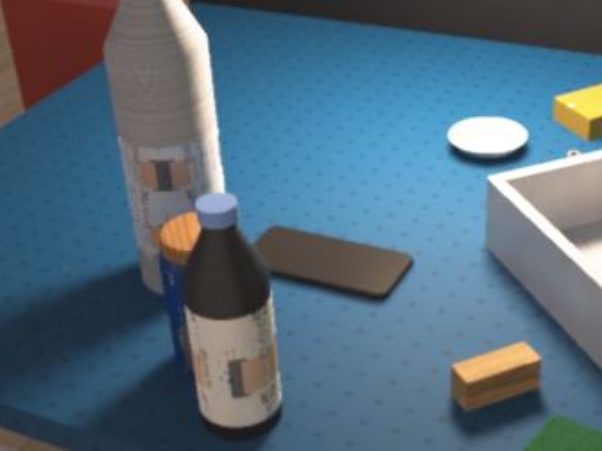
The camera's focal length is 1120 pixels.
> Please give distance of point column 18, row 371 from the phone located at column 332, row 262. Report lengths in inches.
12.1
> The bottle located at column 232, row 326 and the block located at column 495, row 376: distance? Report lengths in inches.
8.6
> Next: depth of the phone located at column 332, row 262 minus depth of the bottle located at column 232, row 326. Report lengths in inches.
10.0
> Camera distance of point column 128, row 178? Report lengths in inches.
39.6
> Which sits further from the lens, the block located at column 495, row 376 or point column 556, row 172?
point column 556, row 172
> How far away does point column 18, row 371 sit from the point where this was shot? Report lengths in inches.
37.9
> Camera distance of point column 176, row 142? Report lengths in inches.
38.0
> Point column 176, row 142 and point column 495, row 233: distance? Report lengths in inches.
12.5
